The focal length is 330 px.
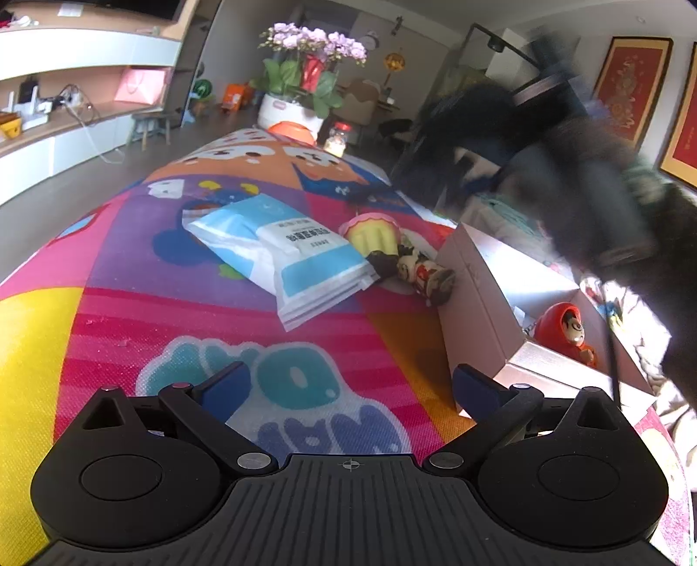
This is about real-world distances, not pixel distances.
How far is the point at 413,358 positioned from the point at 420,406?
43 mm

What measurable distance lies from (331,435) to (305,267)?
98mm

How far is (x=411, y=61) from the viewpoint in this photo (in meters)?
4.033

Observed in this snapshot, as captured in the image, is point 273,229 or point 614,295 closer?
point 273,229

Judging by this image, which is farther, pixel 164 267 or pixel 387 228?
pixel 387 228

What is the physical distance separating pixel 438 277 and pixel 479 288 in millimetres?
44

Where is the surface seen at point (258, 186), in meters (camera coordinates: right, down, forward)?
(-0.099, -0.113, 0.338)

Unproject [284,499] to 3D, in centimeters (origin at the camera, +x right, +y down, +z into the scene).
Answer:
(-1.1, 3.7, 4.8)

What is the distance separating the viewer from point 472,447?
0.213 ft

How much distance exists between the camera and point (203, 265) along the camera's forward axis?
209 millimetres

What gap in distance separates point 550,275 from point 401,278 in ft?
0.647

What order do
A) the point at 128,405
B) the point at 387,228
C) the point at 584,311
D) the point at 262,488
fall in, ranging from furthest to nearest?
1. the point at 584,311
2. the point at 387,228
3. the point at 128,405
4. the point at 262,488

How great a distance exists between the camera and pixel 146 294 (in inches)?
6.51

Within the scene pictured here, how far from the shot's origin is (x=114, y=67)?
4.163 ft

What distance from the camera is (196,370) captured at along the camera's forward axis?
14.7 cm

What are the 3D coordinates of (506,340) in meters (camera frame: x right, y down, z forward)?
(0.096, 0.032, 0.180)

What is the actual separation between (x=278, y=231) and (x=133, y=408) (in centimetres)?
14.9

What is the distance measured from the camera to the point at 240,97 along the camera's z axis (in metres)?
3.345

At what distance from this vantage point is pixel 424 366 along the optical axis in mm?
223

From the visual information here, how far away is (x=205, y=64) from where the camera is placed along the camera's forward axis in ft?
7.715

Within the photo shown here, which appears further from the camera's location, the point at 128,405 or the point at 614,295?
the point at 614,295

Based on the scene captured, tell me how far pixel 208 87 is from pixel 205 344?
299.4cm

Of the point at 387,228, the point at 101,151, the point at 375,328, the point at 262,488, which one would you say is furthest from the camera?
the point at 101,151
